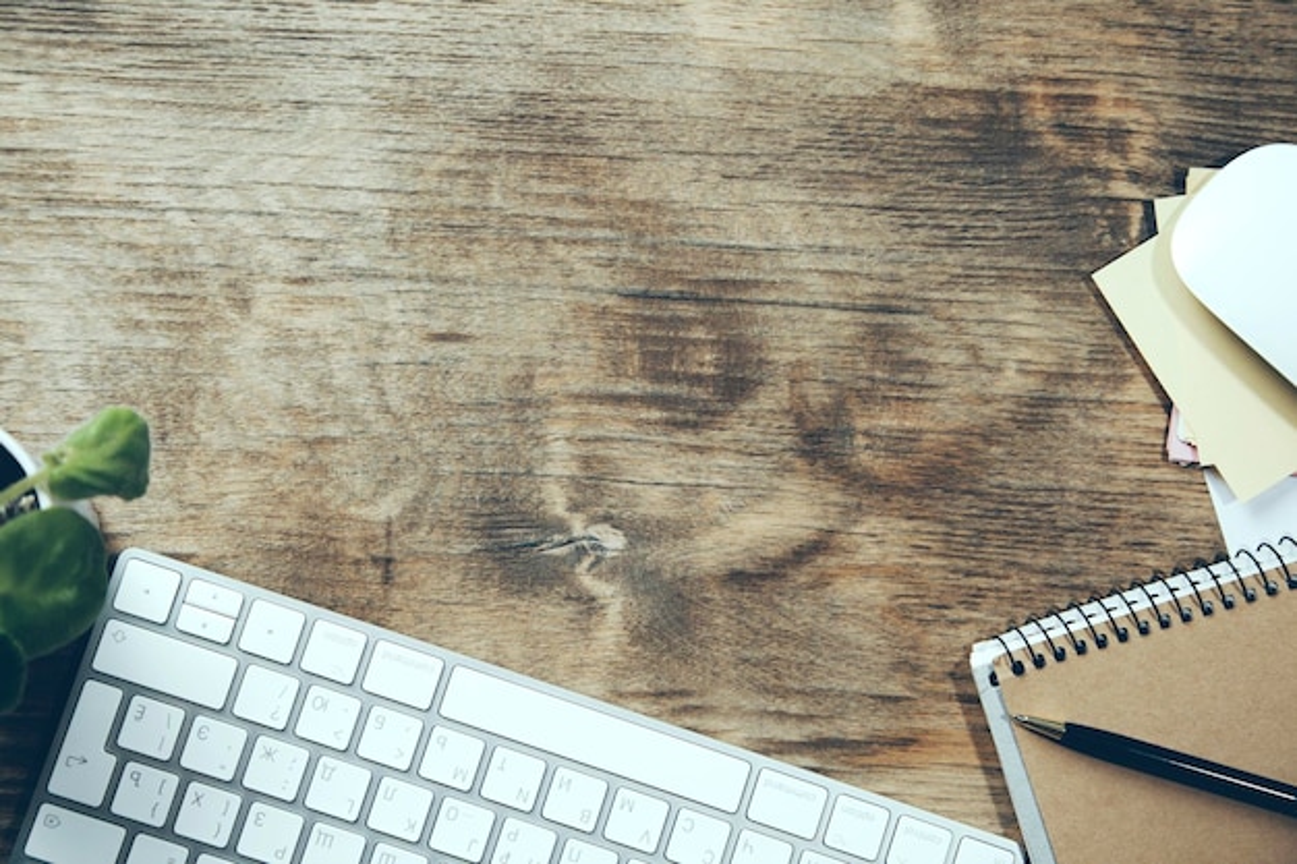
[request] how wide the green plant leaf at <102, 458> is? (in m) Return JSON.
[reply] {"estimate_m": 0.022}
[request] Along the viewing direction, how far away is the green plant leaf at <102, 458>? (in m) Return JSON.
[reply] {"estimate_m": 0.527}
